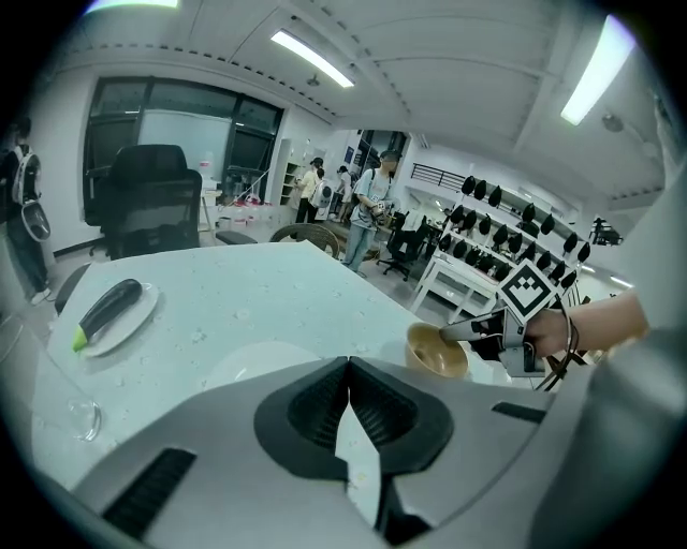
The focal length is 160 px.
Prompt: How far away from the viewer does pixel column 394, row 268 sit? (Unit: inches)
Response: Approx. 116.8 in.

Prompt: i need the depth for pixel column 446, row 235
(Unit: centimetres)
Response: Approx. 196.5 cm.

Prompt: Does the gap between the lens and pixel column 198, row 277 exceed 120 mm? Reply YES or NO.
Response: YES.

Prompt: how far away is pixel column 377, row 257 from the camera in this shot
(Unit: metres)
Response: Approx. 3.182 m.

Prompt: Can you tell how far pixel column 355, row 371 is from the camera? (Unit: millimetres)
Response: Approx. 94 mm.

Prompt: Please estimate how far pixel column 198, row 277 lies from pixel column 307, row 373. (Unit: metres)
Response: Approx. 0.355 m.

